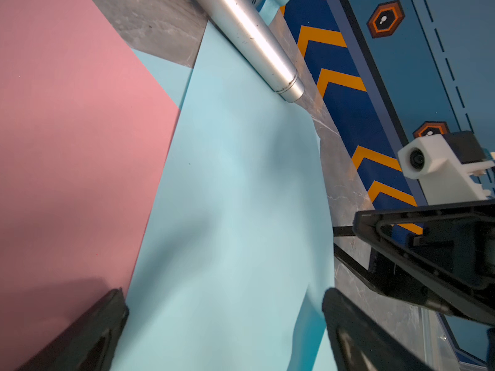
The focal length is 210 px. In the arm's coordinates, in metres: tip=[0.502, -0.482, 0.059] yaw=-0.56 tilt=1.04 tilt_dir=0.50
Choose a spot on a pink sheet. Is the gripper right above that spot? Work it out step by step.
Pink sheet: pixel (55, 115)
Spot straight below the gripper: (186, 294)
Error right in the picture ≈ -0.079 m
Error up in the picture ≈ 0.077 m
Picture right, in the arm's axes = (cos(yaw), sin(yaw)) = (cos(-0.56), sin(-0.56)) = (0.847, -0.531)
Picture up, in the arm's axes = (-sin(yaw), cos(yaw)) = (0.531, 0.847)
Move = error right * picture right + error up * picture up = -0.079 * (0.847, -0.531) + 0.077 * (0.531, 0.847) = (-0.026, 0.107) m
Target = tip + move = (0.502, -0.482) + (-0.026, 0.107) = (0.476, -0.375) m
Length of the move = sqrt((-0.026)^2 + 0.107^2) = 0.110 m
Lined up (within 0.02 m)? 0.110 >= 0.02, so no
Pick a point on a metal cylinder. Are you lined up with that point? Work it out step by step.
Metal cylinder: pixel (235, 16)
Spot straight below the gripper: (186, 294)
Error right in the picture ≈ 0.016 m
Error up in the picture ≈ 0.211 m
Picture right, in the arm's axes = (cos(yaw), sin(yaw)) = (cos(-0.56), sin(-0.56)) = (0.847, -0.531)
Picture up, in the arm's axes = (-sin(yaw), cos(yaw)) = (0.531, 0.847)
Move = error right * picture right + error up * picture up = 0.016 * (0.847, -0.531) + 0.211 * (0.531, 0.847) = (0.126, 0.170) m
Target = tip + move = (0.502, -0.482) + (0.126, 0.170) = (0.628, -0.312) m
Length of the move = sqrt(0.126^2 + 0.170^2) = 0.212 m
Lined up (within 0.02 m)? 0.212 >= 0.02, so no
